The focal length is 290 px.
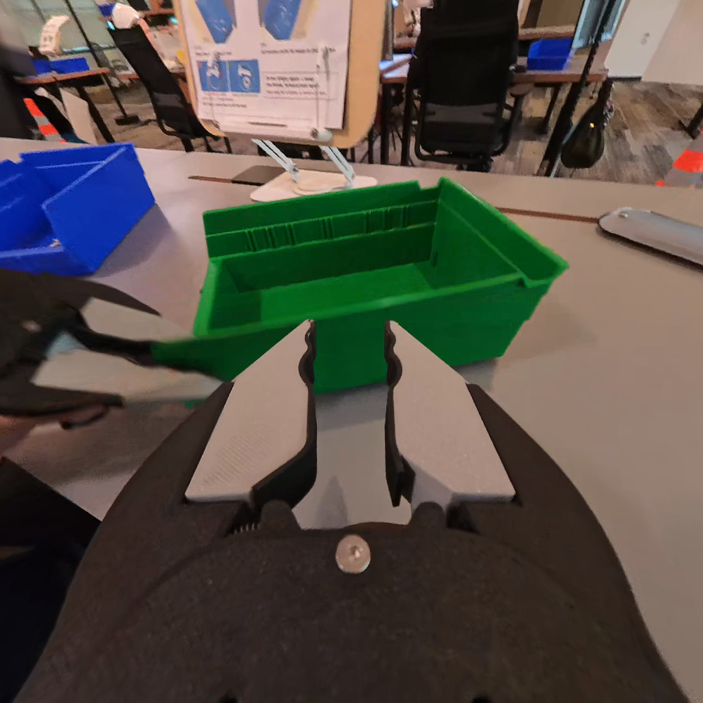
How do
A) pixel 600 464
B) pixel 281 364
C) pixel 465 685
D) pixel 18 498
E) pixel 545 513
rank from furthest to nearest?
pixel 18 498, pixel 600 464, pixel 281 364, pixel 545 513, pixel 465 685

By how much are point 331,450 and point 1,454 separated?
0.291 meters

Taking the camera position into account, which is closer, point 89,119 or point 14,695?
point 14,695

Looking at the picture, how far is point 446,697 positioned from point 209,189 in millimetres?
793

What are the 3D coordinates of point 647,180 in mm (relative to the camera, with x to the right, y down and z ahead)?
(2282, -1319, 2273)

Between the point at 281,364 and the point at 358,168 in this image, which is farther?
the point at 358,168

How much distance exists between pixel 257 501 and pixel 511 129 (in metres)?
2.260

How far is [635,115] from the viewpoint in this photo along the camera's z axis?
3392 millimetres

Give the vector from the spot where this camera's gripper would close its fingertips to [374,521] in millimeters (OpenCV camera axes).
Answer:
(16, 133, 53)

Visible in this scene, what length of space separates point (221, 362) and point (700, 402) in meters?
0.385

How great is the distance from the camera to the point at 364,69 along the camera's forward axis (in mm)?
367

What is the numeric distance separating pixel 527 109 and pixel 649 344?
16.206 feet

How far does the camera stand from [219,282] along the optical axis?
32.8cm

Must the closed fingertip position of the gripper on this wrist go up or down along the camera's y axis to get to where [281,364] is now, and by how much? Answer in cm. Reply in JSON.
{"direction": "down", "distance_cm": 1.9}

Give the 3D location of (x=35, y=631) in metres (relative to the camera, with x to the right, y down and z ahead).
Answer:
(-0.240, 0.213, 0.224)

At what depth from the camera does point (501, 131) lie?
5.557ft

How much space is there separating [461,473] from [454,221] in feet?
1.054

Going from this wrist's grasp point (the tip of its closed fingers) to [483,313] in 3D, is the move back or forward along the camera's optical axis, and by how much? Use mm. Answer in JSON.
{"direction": "forward", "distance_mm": 68}

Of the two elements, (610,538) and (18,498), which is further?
(18,498)

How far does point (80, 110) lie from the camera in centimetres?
314.8

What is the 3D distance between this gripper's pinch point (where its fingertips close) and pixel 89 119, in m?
4.867

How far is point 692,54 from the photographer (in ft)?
12.629

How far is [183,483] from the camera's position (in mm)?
64

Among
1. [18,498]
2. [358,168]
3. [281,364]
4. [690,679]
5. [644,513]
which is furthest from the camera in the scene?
[358,168]

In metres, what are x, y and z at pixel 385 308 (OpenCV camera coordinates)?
(0.022, -0.029, 0.195)

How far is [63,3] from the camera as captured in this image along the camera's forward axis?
455.9cm

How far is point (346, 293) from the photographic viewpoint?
36.7 cm
